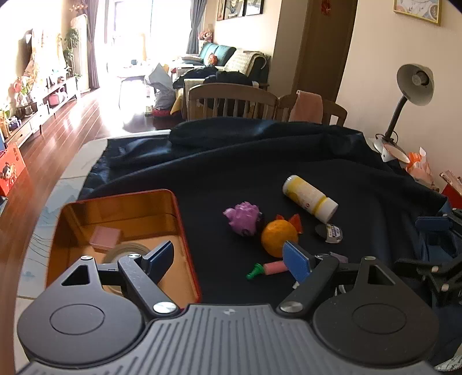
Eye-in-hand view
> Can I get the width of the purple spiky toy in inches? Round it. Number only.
2
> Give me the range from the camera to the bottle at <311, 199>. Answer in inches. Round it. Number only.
15
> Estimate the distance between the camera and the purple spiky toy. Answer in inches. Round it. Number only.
13
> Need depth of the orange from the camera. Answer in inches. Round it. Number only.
12
